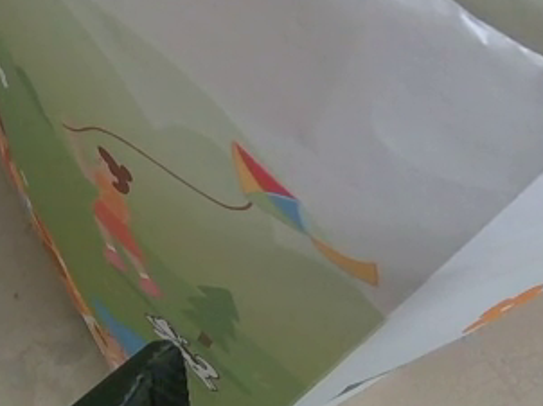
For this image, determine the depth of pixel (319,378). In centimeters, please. about 15.7cm
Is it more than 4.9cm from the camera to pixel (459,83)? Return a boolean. true
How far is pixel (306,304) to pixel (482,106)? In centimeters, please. about 6.7cm
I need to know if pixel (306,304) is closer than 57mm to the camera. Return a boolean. false
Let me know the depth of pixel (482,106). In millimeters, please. about 79mm
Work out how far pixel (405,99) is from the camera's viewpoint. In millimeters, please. about 85mm
